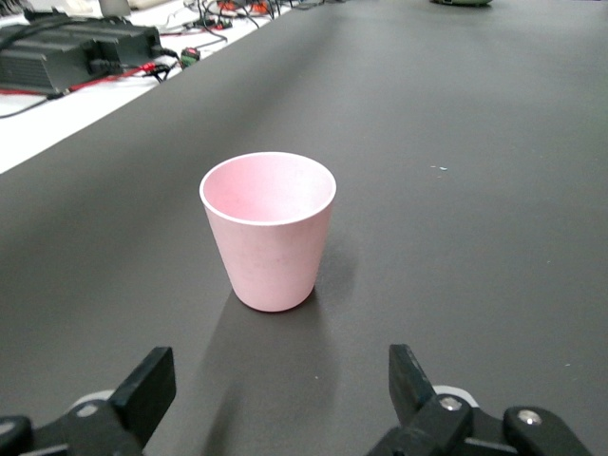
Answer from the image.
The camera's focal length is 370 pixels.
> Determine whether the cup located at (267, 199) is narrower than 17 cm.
Yes.
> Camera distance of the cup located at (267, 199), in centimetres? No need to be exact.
25 cm.
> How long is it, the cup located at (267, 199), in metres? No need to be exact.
0.10 m.
